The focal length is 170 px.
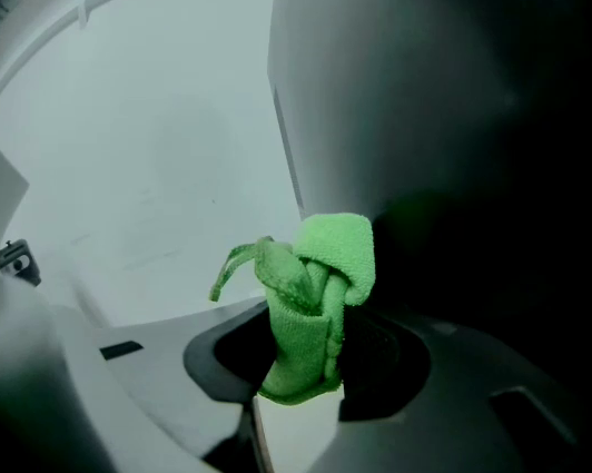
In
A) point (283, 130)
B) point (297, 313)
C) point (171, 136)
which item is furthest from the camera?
point (171, 136)

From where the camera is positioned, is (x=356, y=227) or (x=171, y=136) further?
(x=171, y=136)

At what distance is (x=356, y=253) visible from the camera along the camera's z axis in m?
0.07

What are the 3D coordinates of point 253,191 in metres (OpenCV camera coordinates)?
(-0.129, -0.131, 0.484)

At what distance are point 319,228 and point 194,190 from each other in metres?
0.48

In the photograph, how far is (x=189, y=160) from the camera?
41.1 cm

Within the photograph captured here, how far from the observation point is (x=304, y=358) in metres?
0.08

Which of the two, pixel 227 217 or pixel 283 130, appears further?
pixel 227 217

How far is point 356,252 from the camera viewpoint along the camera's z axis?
75mm

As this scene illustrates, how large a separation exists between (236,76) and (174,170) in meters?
0.34

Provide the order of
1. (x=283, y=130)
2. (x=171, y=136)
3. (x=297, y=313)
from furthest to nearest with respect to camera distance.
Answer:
(x=171, y=136), (x=283, y=130), (x=297, y=313)

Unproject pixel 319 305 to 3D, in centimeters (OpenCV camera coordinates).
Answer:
(1.1, 3.4, 7.9)

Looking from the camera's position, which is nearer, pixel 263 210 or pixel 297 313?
pixel 297 313

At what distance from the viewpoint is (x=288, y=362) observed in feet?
0.27

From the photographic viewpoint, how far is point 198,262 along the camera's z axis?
19.34 inches

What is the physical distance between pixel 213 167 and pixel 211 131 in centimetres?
10.6

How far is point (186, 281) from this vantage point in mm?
494

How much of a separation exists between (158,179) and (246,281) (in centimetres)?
40.1

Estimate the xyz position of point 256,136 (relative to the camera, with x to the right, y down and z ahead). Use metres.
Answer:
(-0.121, -0.293, 0.440)

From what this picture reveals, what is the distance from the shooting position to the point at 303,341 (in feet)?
0.25

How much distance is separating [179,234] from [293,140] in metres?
0.45

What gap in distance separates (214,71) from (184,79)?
96mm

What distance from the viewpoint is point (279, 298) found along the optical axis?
78 millimetres
